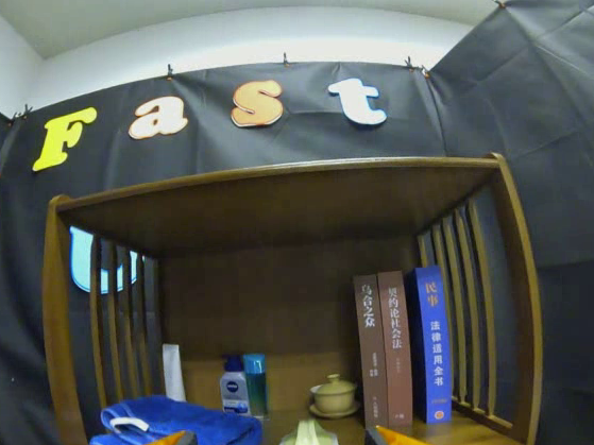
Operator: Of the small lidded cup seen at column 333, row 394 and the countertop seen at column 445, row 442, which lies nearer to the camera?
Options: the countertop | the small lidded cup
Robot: the countertop
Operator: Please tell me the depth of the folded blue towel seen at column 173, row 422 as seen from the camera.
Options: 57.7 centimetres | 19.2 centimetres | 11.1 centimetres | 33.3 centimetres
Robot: 33.3 centimetres
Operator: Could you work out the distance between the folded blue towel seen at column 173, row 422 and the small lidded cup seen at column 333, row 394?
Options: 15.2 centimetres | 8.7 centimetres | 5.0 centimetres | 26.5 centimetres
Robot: 26.5 centimetres
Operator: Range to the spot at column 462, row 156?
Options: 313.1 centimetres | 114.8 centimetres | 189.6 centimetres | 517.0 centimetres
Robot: 114.8 centimetres
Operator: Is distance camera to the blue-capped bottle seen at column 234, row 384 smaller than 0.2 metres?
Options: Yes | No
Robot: No
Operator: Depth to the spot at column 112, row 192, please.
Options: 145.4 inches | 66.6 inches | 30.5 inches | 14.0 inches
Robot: 14.0 inches
